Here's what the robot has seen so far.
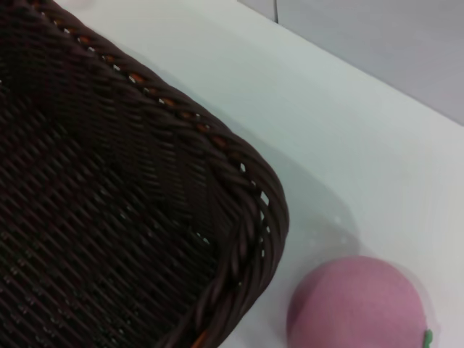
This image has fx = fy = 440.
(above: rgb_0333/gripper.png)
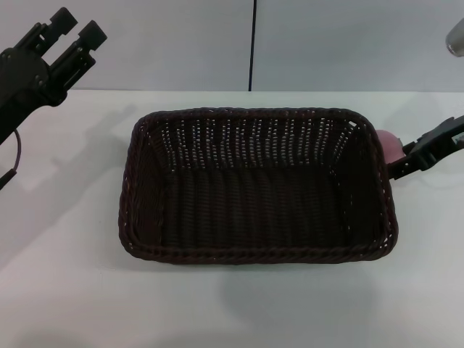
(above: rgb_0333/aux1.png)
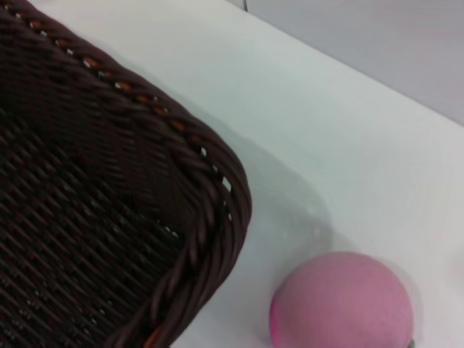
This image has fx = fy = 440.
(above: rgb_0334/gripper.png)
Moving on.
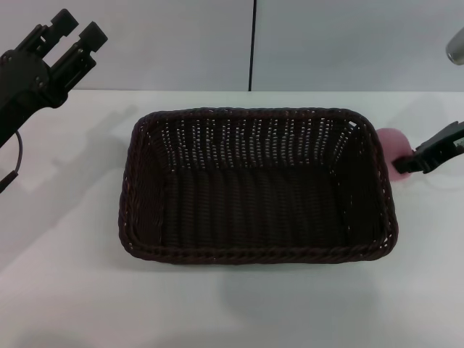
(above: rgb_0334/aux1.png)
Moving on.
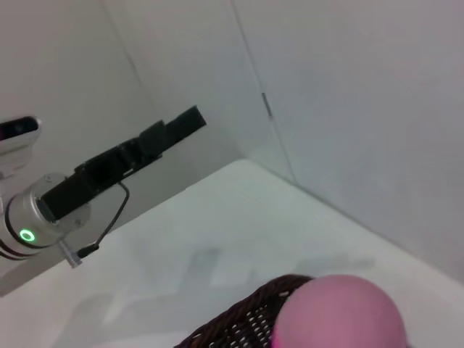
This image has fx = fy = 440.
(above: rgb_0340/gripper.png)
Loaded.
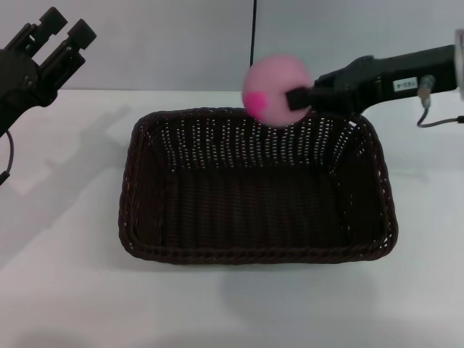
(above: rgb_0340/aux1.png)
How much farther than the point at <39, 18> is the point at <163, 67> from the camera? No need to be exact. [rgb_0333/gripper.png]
Approximately 4 in.
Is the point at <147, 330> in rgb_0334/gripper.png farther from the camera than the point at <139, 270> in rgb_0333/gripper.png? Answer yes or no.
No.
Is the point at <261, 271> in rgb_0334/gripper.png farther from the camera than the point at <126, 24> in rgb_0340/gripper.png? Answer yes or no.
No.
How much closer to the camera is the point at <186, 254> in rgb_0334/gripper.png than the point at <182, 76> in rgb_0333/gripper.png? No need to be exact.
7 in.
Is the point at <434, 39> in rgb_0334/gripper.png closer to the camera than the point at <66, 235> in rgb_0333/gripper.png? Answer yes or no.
Yes.
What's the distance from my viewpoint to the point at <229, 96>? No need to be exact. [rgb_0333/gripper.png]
Approximately 12 in.
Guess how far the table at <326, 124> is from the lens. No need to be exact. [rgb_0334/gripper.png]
Approximately 11 in.
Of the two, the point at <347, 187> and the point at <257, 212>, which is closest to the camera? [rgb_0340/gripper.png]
The point at <347, 187>.
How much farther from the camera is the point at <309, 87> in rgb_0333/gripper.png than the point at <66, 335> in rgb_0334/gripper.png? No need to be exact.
3 in.
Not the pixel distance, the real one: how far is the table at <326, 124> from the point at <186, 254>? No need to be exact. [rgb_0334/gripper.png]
Approximately 6 in.
